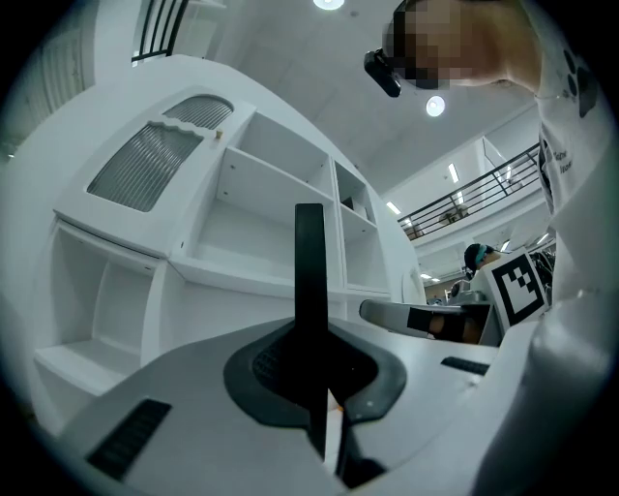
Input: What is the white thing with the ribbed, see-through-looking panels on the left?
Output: A cabinet door
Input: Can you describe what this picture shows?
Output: A fisheye view over a grey and black gripper shows a white shelving unit with a ribbed-panel door, a person with a blurred face leaning in at the upper right, and a railed upper level in the background.
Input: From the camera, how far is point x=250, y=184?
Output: It's 44 centimeters away.
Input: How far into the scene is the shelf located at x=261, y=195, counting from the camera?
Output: It's roughly 48 centimeters from the lens.
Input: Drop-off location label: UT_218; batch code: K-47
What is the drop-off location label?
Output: The drop-off location label is UT_218.
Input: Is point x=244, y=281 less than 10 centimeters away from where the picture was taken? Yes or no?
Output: No
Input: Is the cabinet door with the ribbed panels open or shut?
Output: The cabinet door is shut.
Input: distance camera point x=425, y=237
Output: Depth: 334 centimeters.
